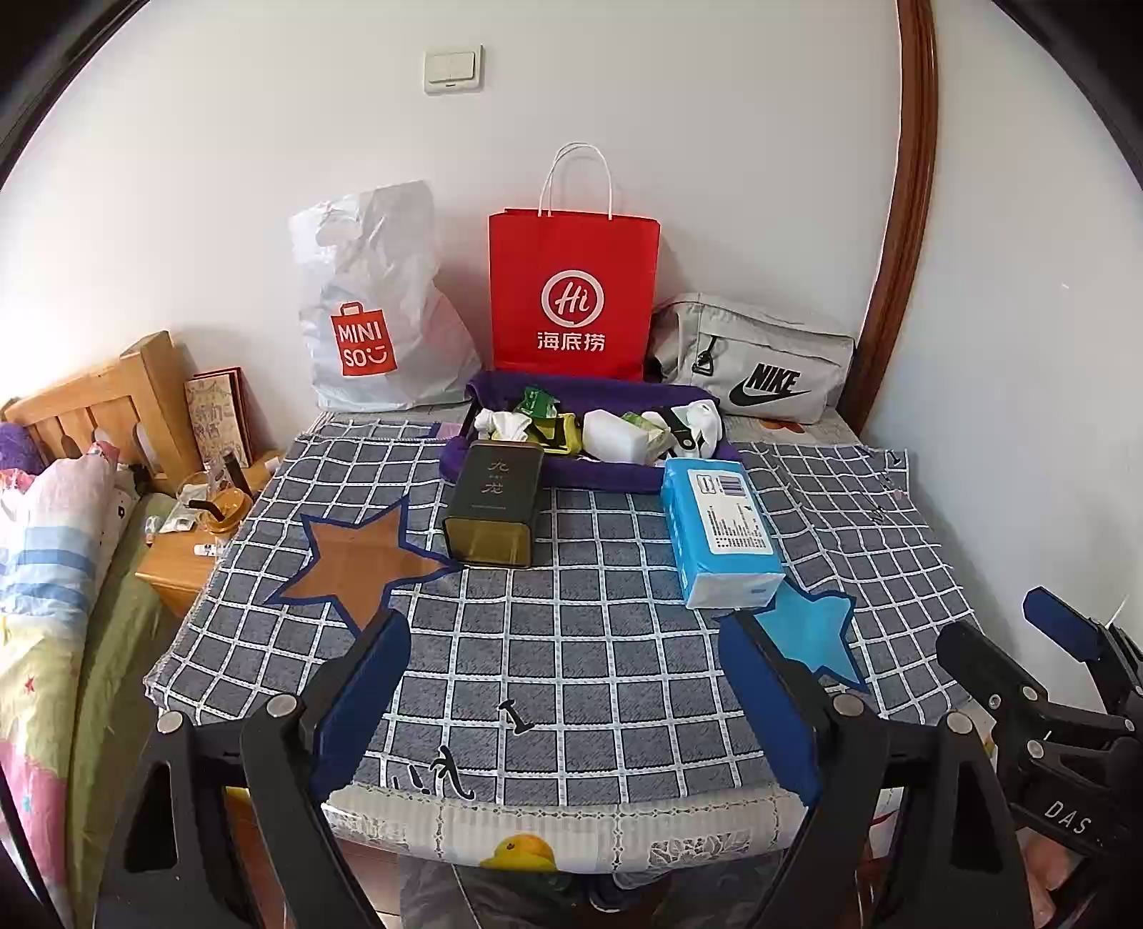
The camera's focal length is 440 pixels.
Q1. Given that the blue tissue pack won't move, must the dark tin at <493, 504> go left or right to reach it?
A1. right

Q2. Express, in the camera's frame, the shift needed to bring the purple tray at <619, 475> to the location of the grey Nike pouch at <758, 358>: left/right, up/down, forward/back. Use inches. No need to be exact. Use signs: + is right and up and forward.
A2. [+9, +7, +5]

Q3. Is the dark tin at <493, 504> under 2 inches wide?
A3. No

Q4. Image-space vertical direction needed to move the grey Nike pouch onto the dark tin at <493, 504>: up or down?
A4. down

